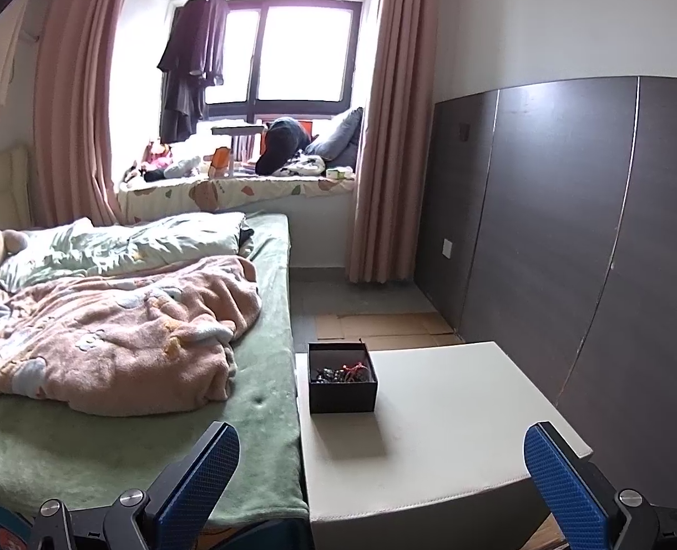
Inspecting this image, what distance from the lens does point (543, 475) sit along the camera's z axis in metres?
0.079

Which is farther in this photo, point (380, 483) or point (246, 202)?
point (246, 202)

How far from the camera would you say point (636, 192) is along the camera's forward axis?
599 millimetres

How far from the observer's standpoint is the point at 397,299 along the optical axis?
1.999 metres

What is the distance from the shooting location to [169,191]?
1.880 meters

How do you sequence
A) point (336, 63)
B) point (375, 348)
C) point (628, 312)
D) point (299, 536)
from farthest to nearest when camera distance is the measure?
1. point (336, 63)
2. point (375, 348)
3. point (628, 312)
4. point (299, 536)

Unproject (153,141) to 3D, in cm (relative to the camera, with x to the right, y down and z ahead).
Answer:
(-155.3, -115.5, 239.8)

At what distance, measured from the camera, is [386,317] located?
1788mm

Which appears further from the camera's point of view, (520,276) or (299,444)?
(520,276)

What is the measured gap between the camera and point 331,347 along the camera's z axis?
23.22 inches

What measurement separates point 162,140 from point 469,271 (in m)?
2.190

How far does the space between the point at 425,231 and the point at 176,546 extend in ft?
6.905

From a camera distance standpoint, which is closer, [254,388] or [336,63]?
[254,388]

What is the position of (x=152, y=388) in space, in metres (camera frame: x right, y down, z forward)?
(-0.294, 0.162, 0.453)

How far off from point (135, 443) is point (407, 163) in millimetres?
1888

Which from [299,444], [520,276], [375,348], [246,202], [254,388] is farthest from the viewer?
[246,202]

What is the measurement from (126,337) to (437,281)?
5.411 ft

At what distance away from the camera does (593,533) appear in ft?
0.154

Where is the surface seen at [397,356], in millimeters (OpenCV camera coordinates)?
(117, 162, 660)

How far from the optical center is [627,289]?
63.7cm

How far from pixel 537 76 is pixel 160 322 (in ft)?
4.548

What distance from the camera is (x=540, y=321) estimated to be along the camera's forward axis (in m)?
1.002

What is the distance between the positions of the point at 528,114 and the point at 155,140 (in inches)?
103.98
